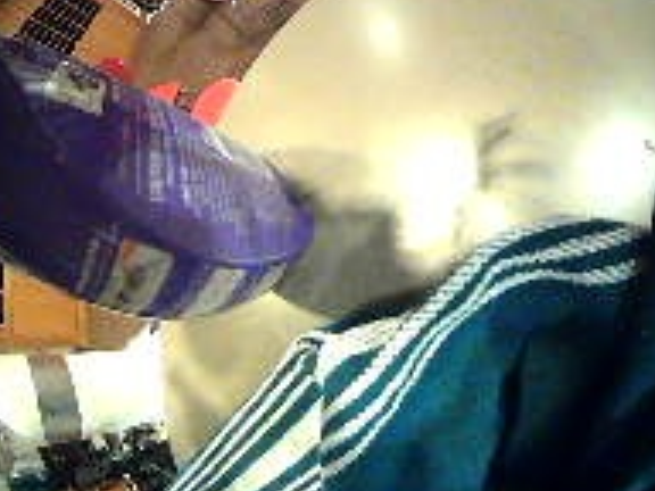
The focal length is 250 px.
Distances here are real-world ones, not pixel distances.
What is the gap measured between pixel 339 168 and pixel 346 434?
0.394ft

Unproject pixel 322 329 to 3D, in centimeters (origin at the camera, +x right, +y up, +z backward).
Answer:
(-0.2, -4.1, -12.5)

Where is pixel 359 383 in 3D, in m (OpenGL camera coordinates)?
(0.009, -0.037, -0.064)

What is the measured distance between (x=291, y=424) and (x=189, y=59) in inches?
108.23

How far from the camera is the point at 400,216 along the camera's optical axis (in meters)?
0.120

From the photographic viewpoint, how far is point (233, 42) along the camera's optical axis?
1.571m

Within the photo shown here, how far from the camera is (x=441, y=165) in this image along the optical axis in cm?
11.5

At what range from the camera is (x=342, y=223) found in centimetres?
13.1

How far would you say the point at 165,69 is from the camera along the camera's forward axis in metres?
1.989

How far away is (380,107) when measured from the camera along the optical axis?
0.132 metres

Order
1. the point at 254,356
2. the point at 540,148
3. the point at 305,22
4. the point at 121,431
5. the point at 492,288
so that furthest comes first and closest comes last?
the point at 121,431 > the point at 305,22 > the point at 254,356 > the point at 540,148 > the point at 492,288

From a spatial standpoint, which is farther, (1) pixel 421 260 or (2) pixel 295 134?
(2) pixel 295 134

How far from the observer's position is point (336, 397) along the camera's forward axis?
0.230 feet

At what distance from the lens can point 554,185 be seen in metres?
0.092

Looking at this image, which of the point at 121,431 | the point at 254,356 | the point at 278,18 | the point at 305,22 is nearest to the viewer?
the point at 254,356

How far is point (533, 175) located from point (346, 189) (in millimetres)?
93

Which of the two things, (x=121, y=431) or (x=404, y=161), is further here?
(x=121, y=431)

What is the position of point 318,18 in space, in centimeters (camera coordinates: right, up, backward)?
(-0.6, 18.3, -16.3)

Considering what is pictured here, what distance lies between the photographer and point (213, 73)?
5.219 feet

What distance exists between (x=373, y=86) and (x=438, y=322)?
134 mm

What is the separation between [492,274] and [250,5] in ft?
8.925

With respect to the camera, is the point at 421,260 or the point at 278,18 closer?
the point at 421,260

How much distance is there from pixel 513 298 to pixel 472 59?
0.444 feet
